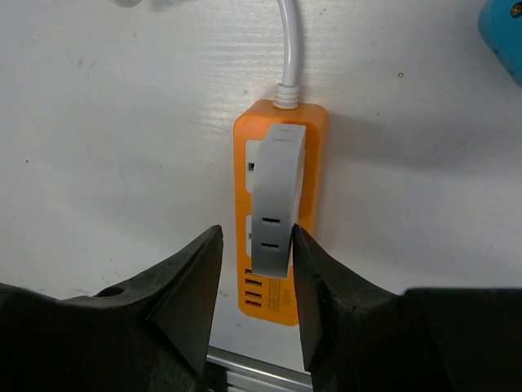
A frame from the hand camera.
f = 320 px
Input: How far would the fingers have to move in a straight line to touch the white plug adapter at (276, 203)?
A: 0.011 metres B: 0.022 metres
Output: B
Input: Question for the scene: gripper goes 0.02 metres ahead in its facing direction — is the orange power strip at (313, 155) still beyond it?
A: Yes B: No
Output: A
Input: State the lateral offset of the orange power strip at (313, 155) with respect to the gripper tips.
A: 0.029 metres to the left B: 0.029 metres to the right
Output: B
